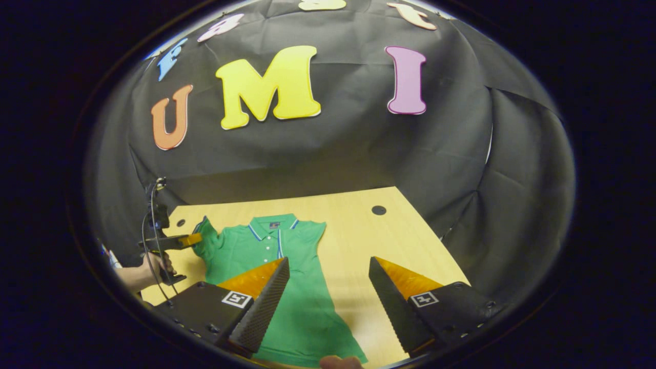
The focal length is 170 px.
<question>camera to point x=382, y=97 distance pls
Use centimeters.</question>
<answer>Approx. 42.6 centimeters.</answer>
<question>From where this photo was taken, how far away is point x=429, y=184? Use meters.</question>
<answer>Approx. 0.618 meters.</answer>
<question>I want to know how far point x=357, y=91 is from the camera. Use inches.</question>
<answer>Approx. 16.4 inches.</answer>
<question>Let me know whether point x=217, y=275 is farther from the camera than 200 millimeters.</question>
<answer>Yes.</answer>
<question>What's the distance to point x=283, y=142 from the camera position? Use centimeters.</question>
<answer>Approx. 50.0 centimeters.</answer>
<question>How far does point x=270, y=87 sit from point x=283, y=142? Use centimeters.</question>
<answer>Approx. 21.8 centimeters.</answer>
